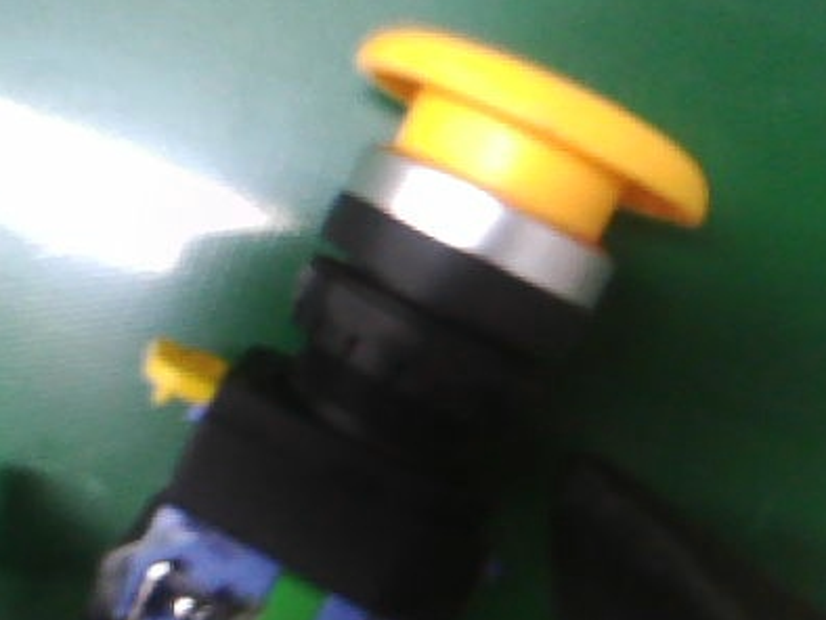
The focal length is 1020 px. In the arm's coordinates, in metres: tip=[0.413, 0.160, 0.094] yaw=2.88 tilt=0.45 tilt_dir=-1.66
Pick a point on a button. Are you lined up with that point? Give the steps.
Button: pixel (437, 394)
Where the gripper would land: (280, 548)
Gap right in the picture: about 0.016 m
Gap up in the picture: about 0.018 m
Picture right, in the arm's axes = (cos(yaw), sin(yaw)) = (cos(2.88), sin(2.88)) = (-0.966, 0.259)
Picture up, in the arm's axes = (-sin(yaw), cos(yaw)) = (-0.259, -0.966)
Move = gap right * picture right + gap up * picture up = 0.016 * (-0.966, 0.259) + 0.018 * (-0.259, -0.966) = (-0.020, -0.013) m
Goal = tip + move = (0.413, 0.160) + (-0.020, -0.013) = (0.393, 0.147) m
Length of the move = sqrt((-0.020)^2 + (-0.013)^2) = 0.024 m
Lined up (within 0.02 m)? 0.024 >= 0.02, so no
